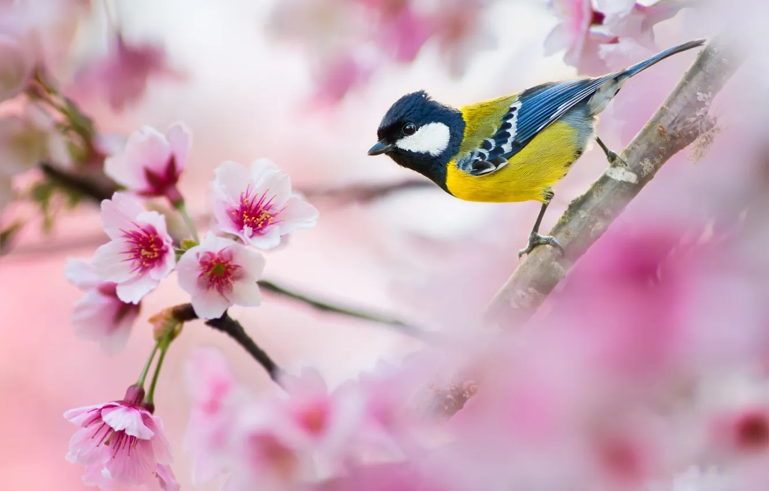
Operator: Measure the bird at x=507, y=138 to the tree branch at x=599, y=208, straight line. In millimetres, please. Just the number.
Robot: 45
Operator: Measure the surface at x=726, y=236 to the surface at x=637, y=232, straight line. In millimetres, please. Just the number.
Robot: 29
Operator: Measure the surface at x=399, y=28 to the surface at x=447, y=135, straight line. In millimetres, please. Just the number.
Robot: 107
Operator: Estimate the distance from the camera to the tree branch at x=599, y=208. In millimetres, please. Just the number.
Robot: 286
